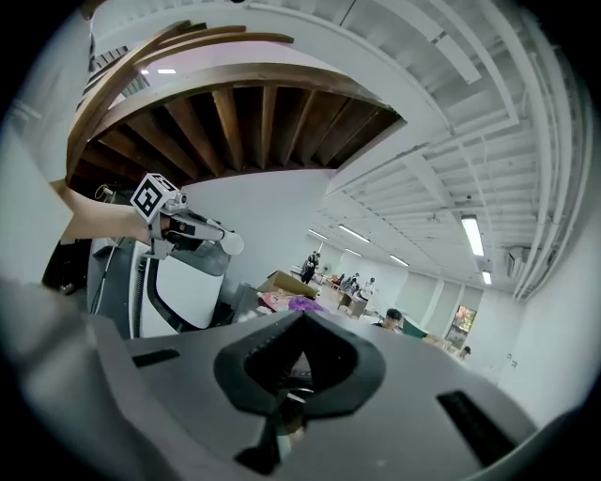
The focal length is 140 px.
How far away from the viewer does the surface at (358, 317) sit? 415.1 cm or so.
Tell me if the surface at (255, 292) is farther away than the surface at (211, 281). yes
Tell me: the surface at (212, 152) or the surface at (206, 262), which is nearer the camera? The surface at (206, 262), by the look of it.
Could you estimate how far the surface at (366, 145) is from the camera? Estimated at 129.2 cm.
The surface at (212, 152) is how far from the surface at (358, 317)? ~526.6 cm
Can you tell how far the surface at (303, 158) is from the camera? 158.1 cm, roughly.
